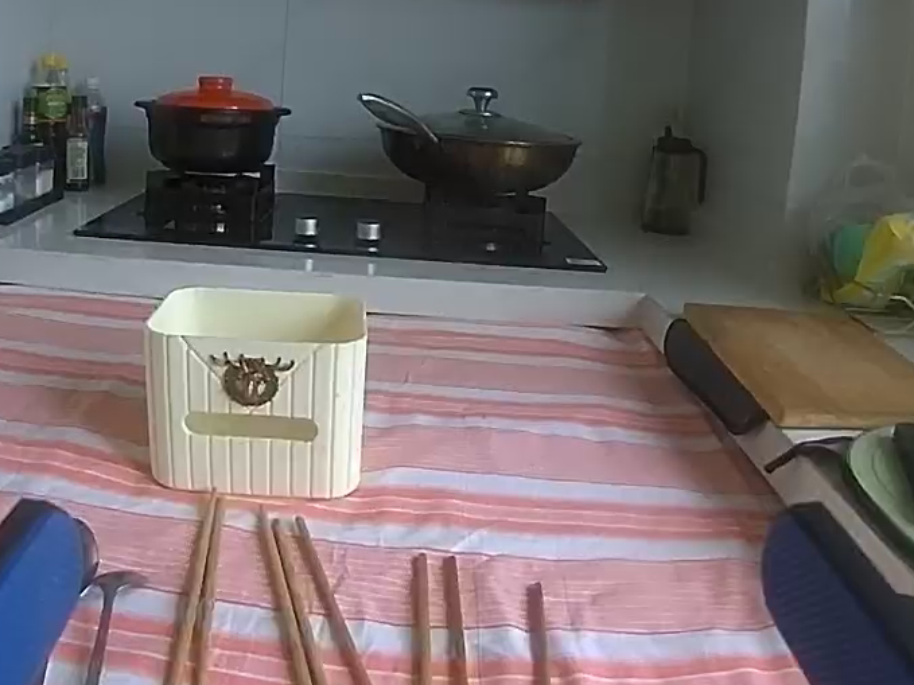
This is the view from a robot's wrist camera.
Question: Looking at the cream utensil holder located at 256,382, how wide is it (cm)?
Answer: 15.8 centimeters

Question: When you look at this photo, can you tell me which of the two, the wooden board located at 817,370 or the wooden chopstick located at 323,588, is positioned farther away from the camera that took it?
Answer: The wooden board

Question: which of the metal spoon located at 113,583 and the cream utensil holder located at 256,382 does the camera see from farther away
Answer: The cream utensil holder

